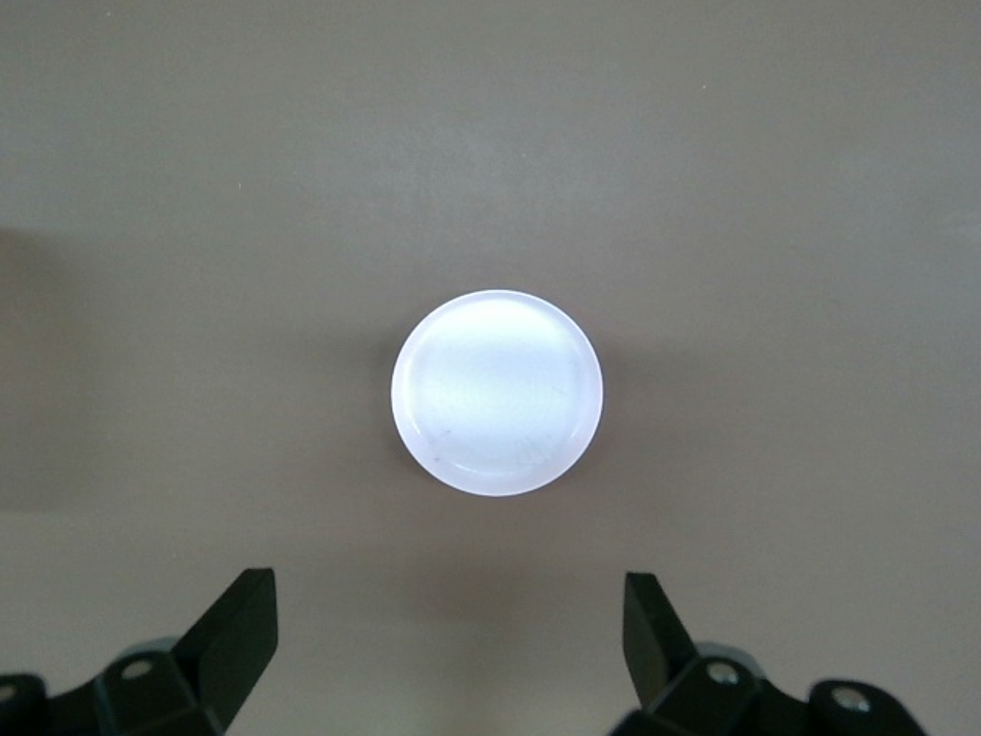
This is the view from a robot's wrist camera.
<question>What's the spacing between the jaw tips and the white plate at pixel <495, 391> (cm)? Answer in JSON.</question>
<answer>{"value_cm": 36.9}</answer>
